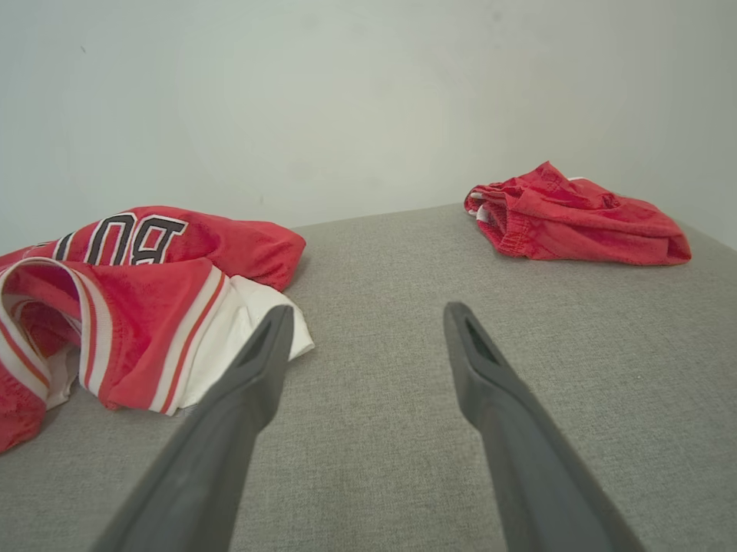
**Could you work out the distance between the spot at column 596, row 447 and the spot at column 237, row 173, in cm?**
~56.2 cm

**What's the range from the camera to the spot at column 237, row 173, in cm?**
Around 58.1 cm.

**The spot at column 243, row 380 to the spot at column 86, row 136, how far, in cm?**
Best guess: 63.9 cm.

**distance from camera to the spot at column 325, row 427, in cm?**
That's 20.7 cm.

**How much is the distance from the spot at column 514, row 58 to the spot at column 304, row 351, in cm?**
roughly 51.8 cm

**depth from camera for the spot at column 243, row 380
Report lengths in cm.**
It's about 8.0 cm away.

